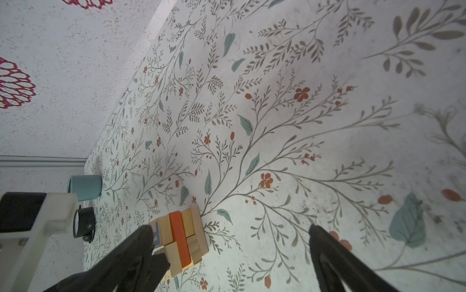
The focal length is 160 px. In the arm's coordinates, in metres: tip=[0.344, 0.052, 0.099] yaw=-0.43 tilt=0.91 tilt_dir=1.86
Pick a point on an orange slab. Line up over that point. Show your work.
Orange slab: at (179, 235)
Where the gripper would land: (287, 209)
Gap right in the picture ≈ -0.123 m
Gap up in the picture ≈ -0.037 m
Picture right, in the arm's axes = (cos(yaw), sin(yaw)) = (cos(-0.43), sin(-0.43)) = (0.909, -0.417)
Picture up, in the arm's axes = (-sin(yaw), cos(yaw)) = (0.417, 0.909)
Move = gap right · picture right + gap up · picture up = -0.123 · (0.909, -0.417) + (-0.037) · (0.417, 0.909) = (-0.127, 0.018) m
Target = tip + move = (0.344, 0.052) + (-0.127, 0.018) = (0.217, 0.070) m
Distance to move = √((-0.127)² + 0.018²) = 0.128 m
Lined up before the move (within 0.02 m)? 0.128 ≥ 0.02, so no
